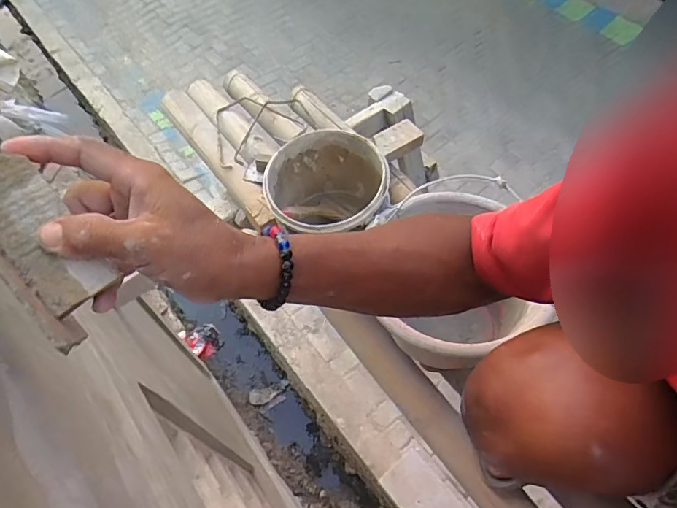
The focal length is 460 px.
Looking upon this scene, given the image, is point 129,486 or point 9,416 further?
point 129,486

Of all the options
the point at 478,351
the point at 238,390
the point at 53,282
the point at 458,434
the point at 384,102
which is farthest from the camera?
the point at 238,390

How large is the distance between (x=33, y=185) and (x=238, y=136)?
0.725m

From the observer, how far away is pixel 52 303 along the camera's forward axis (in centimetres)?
25.8

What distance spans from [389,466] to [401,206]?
150.4 centimetres

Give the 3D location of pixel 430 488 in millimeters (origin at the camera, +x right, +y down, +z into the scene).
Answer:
(349, 888, 1742)

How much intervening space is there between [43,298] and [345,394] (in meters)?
1.923

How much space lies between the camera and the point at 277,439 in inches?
88.52

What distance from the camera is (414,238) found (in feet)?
1.188

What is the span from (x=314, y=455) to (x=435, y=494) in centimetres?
70.7

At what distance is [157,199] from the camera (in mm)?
269

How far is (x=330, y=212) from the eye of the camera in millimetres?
741

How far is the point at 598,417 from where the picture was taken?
0.274m

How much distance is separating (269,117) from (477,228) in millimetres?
706

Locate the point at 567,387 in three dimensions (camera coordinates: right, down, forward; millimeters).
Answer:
(143, 83, 287)

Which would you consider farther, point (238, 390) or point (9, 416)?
point (238, 390)

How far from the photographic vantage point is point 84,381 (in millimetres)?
435

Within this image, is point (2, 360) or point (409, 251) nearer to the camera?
point (2, 360)

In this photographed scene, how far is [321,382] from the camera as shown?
206.5cm

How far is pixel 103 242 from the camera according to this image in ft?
0.823

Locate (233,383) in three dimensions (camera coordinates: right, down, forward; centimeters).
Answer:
(-52.6, 65.1, 231.4)

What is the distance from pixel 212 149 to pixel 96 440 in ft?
2.177

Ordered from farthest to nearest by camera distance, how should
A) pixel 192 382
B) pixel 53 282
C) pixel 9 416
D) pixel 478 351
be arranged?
pixel 192 382, pixel 478 351, pixel 53 282, pixel 9 416
